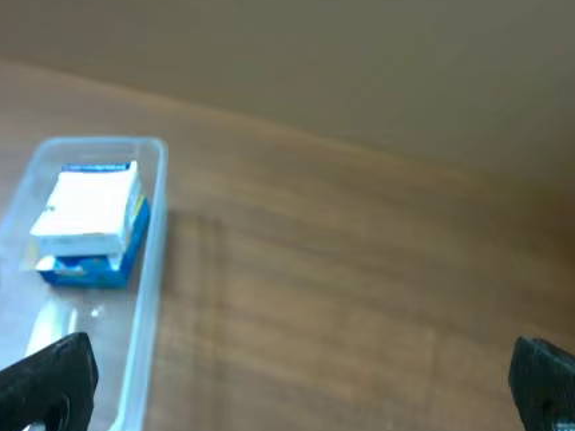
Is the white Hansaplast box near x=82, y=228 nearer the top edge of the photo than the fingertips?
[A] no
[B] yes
B
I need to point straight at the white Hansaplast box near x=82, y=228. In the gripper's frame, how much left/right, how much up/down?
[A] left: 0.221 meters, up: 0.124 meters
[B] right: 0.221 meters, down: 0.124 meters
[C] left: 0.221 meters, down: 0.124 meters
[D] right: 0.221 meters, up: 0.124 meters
C
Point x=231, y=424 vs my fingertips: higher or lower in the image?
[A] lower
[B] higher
A
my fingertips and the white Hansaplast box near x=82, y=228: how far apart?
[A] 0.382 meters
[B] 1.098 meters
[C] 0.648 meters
A
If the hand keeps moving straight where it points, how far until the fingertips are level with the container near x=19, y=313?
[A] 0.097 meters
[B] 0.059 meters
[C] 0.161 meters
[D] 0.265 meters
D
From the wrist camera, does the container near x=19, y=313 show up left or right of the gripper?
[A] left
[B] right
A
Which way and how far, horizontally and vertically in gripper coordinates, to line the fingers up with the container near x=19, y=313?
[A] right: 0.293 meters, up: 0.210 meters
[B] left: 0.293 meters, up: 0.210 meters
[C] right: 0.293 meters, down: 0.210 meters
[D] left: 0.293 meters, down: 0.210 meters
D
